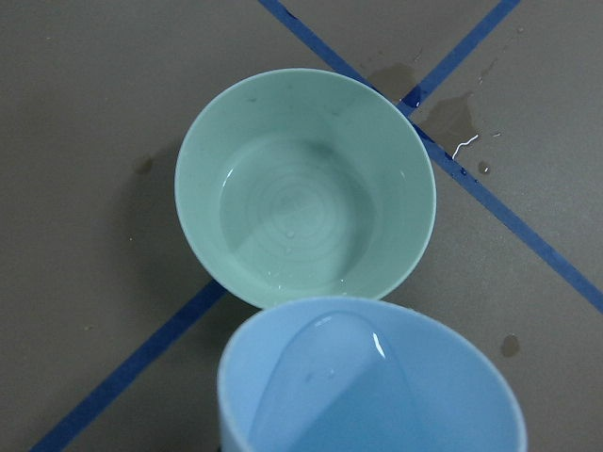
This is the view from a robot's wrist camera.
Can you tell how far the surface at <454, 292> is from the camera?
A: 0.145 m B: 0.052 m C: 0.241 m D: 0.087 m
C
How far back from the lens is the surface at <440, 199>?
A: 0.108 m B: 0.255 m C: 0.393 m D: 0.166 m
B
Estimate how far from the lens the surface at <521, 335> is.
A: 0.239 m B: 0.378 m C: 0.096 m D: 0.151 m
A
